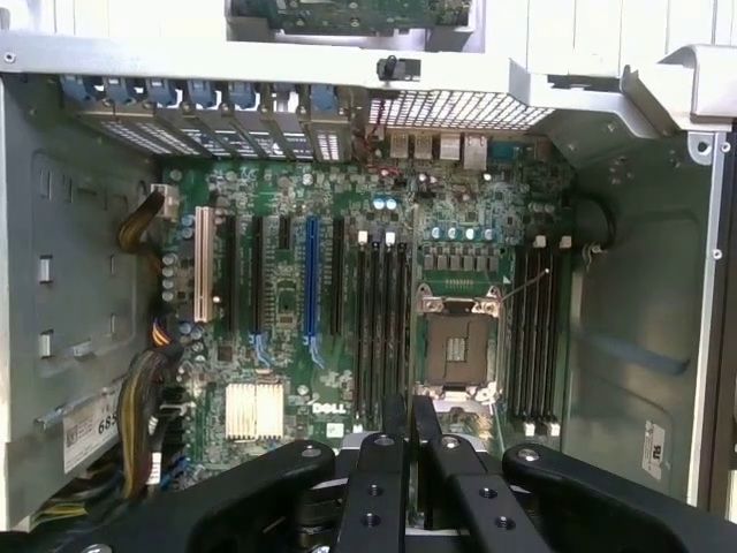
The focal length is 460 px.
Query: Hey, which is nearer the camera, the point at (393, 440) or the point at (339, 398)?
Result: the point at (393, 440)
Query: Depth order question: does the point at (614, 492) come after the point at (595, 345) going away from the camera?
Result: no
Query: What is the distance between the camera and the point at (484, 463) (inches)?
Result: 4.0 inches
Query: What is the distance between the camera and the point at (462, 123) (inches)?
Result: 11.2 inches
Query: I want to know how far the point at (561, 478) is from the camera. Use inches.
Result: 3.7 inches
Query: Distance of the point at (462, 123) relative to the point at (393, 440) (inches)?
Result: 8.9 inches
Query: Find the distance between the point at (595, 345) and the point at (339, 398). Use inches.
Result: 7.8 inches
